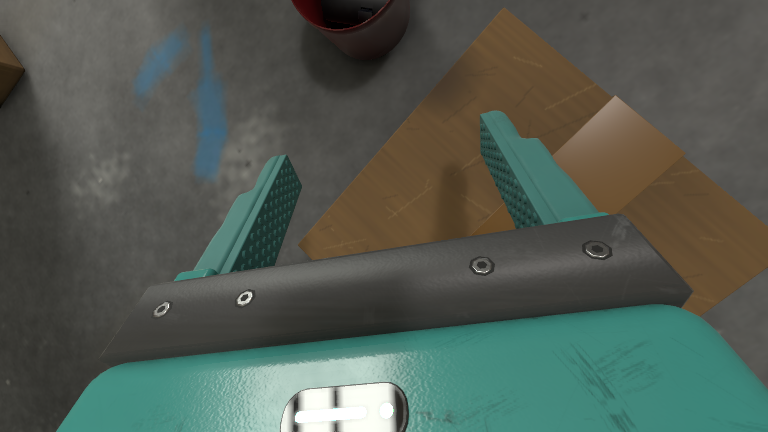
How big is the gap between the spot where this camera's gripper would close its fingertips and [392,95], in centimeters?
19.0

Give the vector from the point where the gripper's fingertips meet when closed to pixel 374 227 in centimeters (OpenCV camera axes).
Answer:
(-0.6, 3.8, 5.6)

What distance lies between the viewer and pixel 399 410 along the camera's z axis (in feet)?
0.141

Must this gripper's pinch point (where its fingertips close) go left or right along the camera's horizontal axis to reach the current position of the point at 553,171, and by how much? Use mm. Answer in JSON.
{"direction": "right", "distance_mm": 53}

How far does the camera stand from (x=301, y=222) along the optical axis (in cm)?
35.0

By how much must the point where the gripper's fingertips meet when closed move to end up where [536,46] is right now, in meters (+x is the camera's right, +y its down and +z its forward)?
(0.087, -0.066, 0.026)

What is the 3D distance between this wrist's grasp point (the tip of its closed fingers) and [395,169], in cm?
5.0

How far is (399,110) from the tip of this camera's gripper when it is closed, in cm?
18.3

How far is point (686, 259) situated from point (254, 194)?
0.739 ft

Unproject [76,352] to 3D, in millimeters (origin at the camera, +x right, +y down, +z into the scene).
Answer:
(-448, 199, 448)

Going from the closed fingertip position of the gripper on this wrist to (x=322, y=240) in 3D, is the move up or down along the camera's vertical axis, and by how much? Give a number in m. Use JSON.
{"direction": "down", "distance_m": 0.048}

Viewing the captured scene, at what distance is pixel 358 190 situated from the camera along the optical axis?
206 millimetres

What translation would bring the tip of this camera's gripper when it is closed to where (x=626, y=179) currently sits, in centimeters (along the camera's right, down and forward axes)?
(13.5, 1.0, 2.1)

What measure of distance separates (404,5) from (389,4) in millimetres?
39

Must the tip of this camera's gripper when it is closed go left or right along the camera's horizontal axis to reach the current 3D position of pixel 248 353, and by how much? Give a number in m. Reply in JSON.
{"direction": "left", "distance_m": 0.025}

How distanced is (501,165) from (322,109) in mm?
264

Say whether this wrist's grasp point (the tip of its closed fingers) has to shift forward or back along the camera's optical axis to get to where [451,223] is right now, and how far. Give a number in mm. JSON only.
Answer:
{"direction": "forward", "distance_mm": 45}

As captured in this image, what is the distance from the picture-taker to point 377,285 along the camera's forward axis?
62mm

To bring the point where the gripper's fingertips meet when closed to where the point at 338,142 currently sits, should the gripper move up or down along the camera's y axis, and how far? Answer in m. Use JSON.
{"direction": "up", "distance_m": 0.049}

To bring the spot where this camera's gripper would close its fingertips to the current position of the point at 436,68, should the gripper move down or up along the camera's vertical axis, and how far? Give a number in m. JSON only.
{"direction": "up", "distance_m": 0.115}
